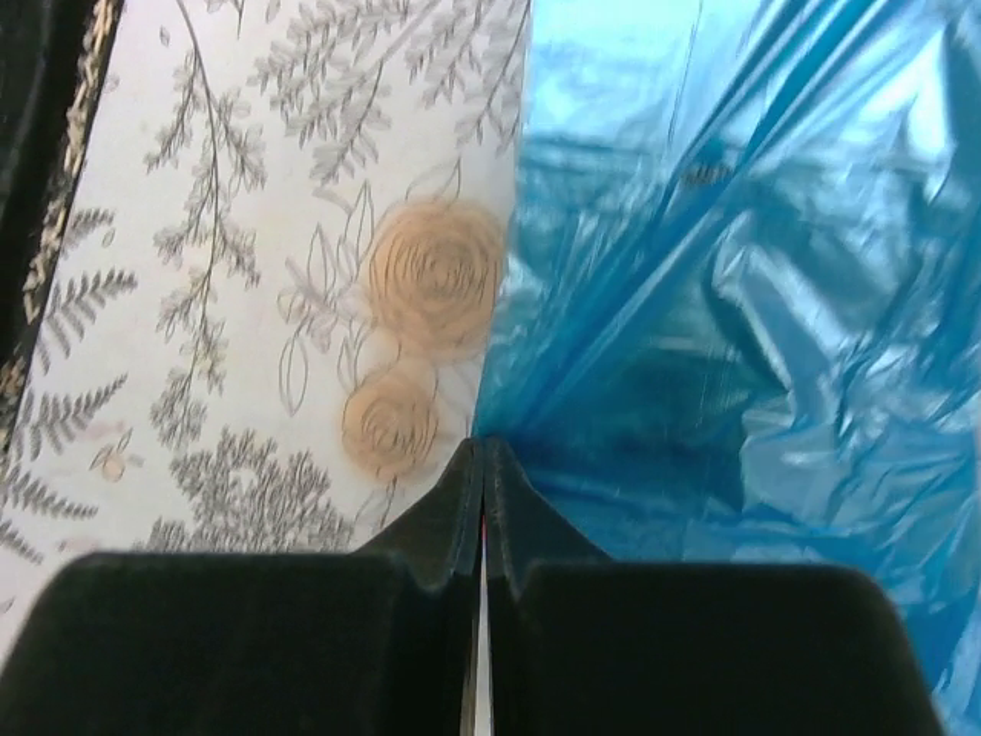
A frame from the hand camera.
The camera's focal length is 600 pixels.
1. Euclidean distance, fingertips → the blue sheet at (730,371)?
A. 0.060 m
B. 0.095 m
A.
